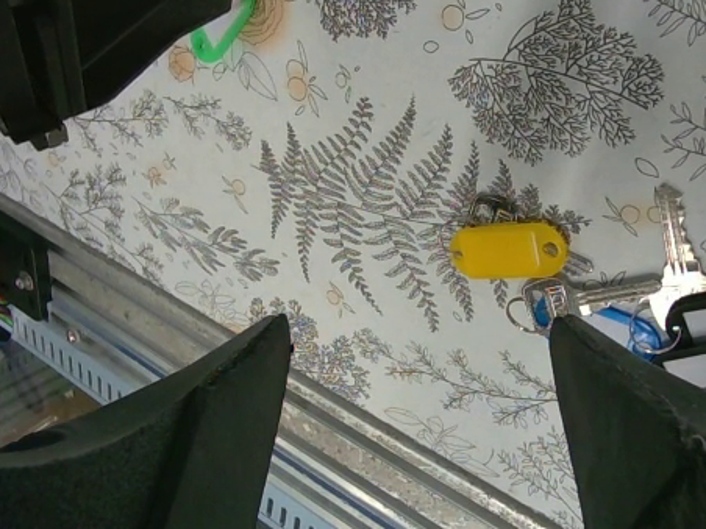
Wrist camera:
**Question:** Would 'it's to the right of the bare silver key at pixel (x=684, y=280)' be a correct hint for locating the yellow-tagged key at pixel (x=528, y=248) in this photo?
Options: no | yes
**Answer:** no

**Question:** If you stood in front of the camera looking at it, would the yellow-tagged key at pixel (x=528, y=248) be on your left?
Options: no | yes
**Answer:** yes

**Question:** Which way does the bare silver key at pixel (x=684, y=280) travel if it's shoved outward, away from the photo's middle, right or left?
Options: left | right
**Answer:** right

